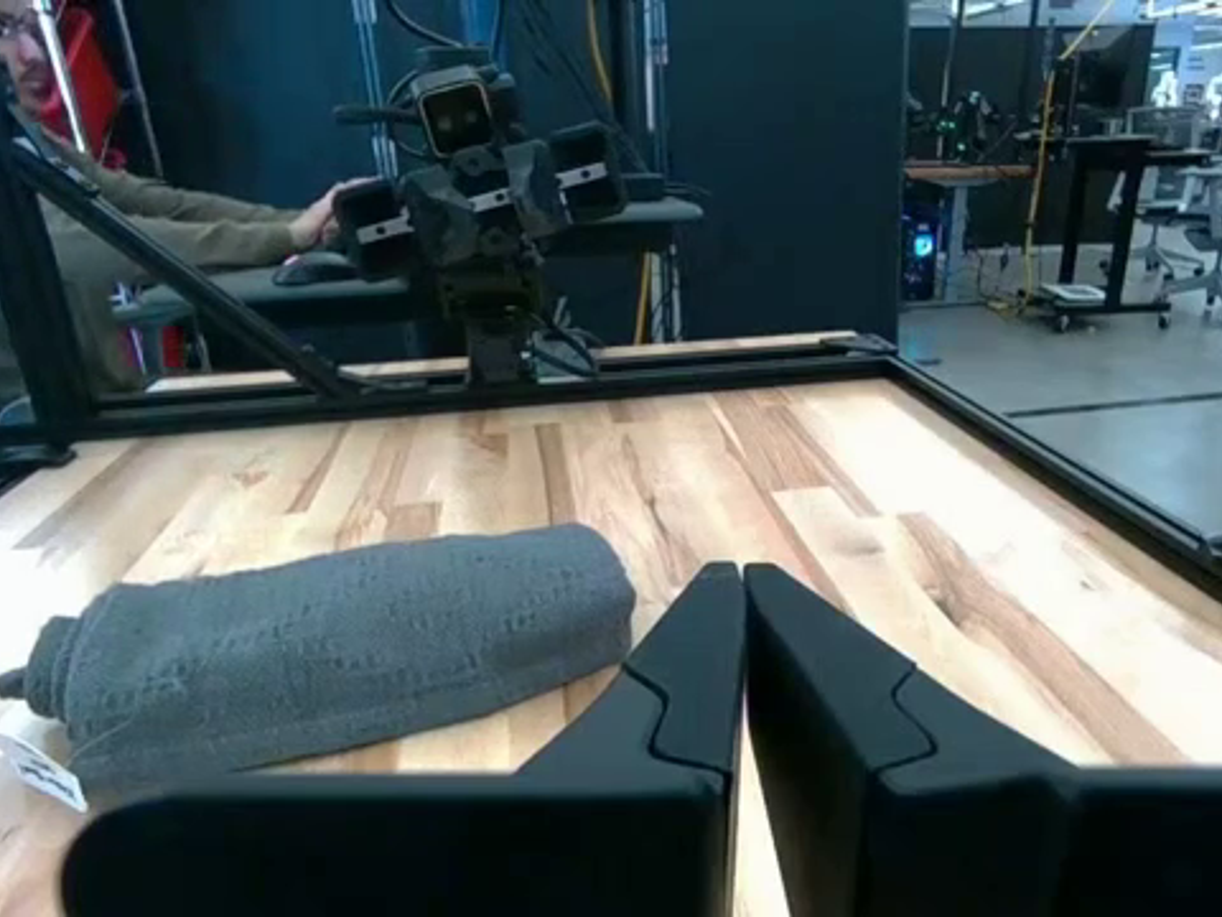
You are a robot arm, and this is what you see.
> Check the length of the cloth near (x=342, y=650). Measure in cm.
24.2
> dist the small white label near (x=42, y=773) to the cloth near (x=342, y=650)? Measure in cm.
12.0
